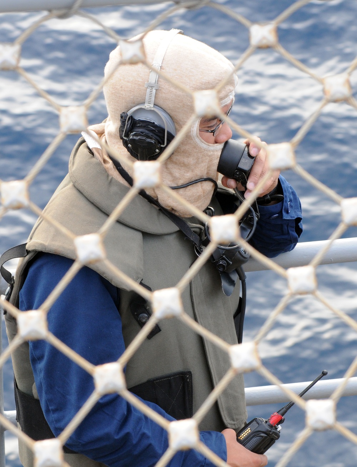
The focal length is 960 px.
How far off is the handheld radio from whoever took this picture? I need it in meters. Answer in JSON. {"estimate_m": 1.46}
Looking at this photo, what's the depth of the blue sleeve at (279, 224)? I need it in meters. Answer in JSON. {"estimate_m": 1.58}
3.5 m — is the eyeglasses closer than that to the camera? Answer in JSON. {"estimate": true}
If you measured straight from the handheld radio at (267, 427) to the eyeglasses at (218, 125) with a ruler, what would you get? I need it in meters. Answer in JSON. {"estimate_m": 0.46}
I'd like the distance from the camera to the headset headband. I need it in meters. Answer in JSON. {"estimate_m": 1.38}
